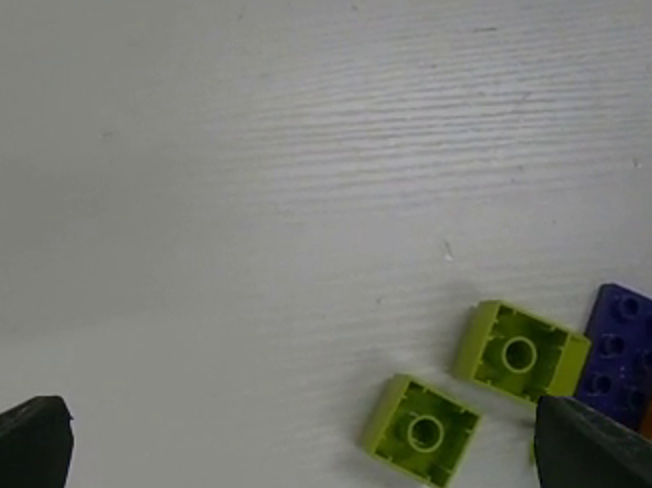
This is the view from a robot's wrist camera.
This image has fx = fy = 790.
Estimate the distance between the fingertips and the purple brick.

approximately 7.9 inches

